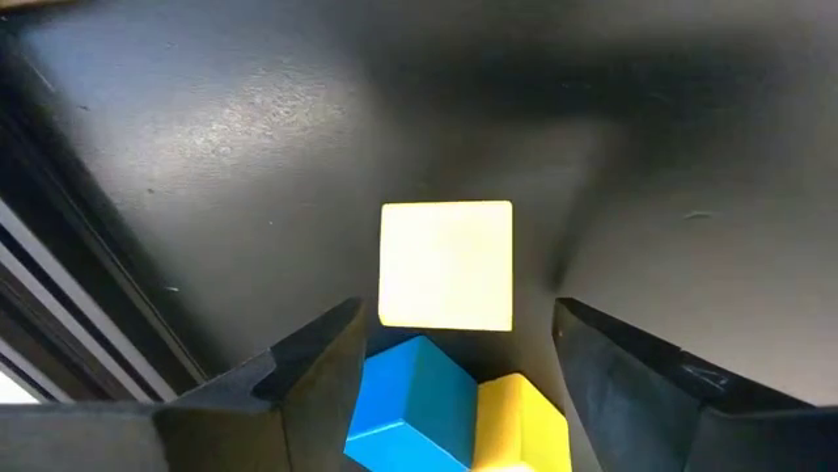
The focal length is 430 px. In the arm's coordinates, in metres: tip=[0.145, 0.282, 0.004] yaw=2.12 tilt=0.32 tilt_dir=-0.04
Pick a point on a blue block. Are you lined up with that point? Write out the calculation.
Blue block: pixel (411, 428)
Where the gripper would land: (463, 302)
Gap right in the picture ≈ -0.009 m
Gap up in the picture ≈ -0.023 m
Picture right, in the arm's axes = (cos(yaw), sin(yaw)) = (cos(2.12), sin(2.12)) = (-0.522, 0.853)
Picture up, in the arm's axes = (-sin(yaw), cos(yaw)) = (-0.853, -0.522)
Move = gap right × picture right + gap up × picture up = -0.009 × (-0.522, 0.853) + (-0.023) × (-0.853, -0.522) = (0.024, 0.004) m
New position = tip + move = (0.145, 0.282) + (0.024, 0.004) = (0.169, 0.286) m
Distance to move = √(0.024² + 0.004²) = 0.024 m
Lined up (within 0.02 m)? 0.024 ≥ 0.02, so no
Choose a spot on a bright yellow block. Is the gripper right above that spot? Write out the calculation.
Bright yellow block: pixel (521, 441)
Where the gripper would land: (463, 302)
Gap right in the picture ≈ 0.020 m
Gap up in the picture ≈ -0.033 m
Picture right, in the arm's axes = (cos(yaw), sin(yaw)) = (cos(2.12), sin(2.12)) = (-0.522, 0.853)
Picture up, in the arm's axes = (-sin(yaw), cos(yaw)) = (-0.853, -0.522)
Move = gap right × picture right + gap up × picture up = 0.020 × (-0.522, 0.853) + (-0.033) × (-0.853, -0.522) = (0.018, 0.034) m
New position = tip + move = (0.145, 0.282) + (0.018, 0.034) = (0.163, 0.316) m
Distance to move = √(0.018² + 0.034²) = 0.038 m
Lined up (within 0.02 m)? 0.038 ≥ 0.02, so no
